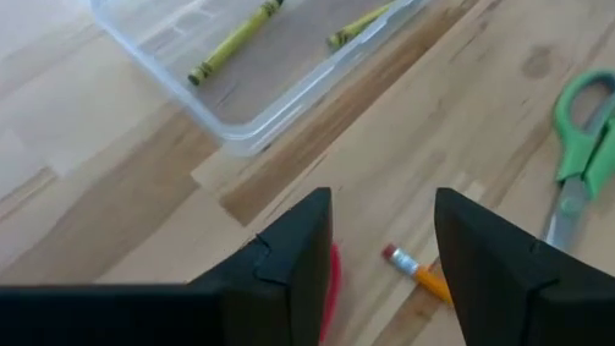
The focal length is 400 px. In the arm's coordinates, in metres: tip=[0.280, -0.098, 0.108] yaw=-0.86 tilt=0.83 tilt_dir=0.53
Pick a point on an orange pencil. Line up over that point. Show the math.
Orange pencil: at (407, 265)
Where the gripper would land: (332, 270)
Gap right in the picture ≈ 0.039 m
Gap up in the picture ≈ 0.003 m
Picture right, in the arm's axes = (cos(yaw), sin(yaw)) = (cos(-0.86), sin(-0.86)) = (0.652, -0.758)
Picture up, in the arm's axes = (-sin(yaw), cos(yaw)) = (0.758, 0.652)
Move = gap right × picture right + gap up × picture up = 0.039 × (0.652, -0.758) + 0.003 × (0.758, 0.652) = (0.028, -0.028) m
New position = tip + move = (0.280, -0.098) + (0.028, -0.028) = (0.308, -0.126) m
Length of the move = √(0.028² + (-0.028)²) = 0.040 m
Already lined up (within 0.02 m)? 0.040 ≥ 0.02, so no
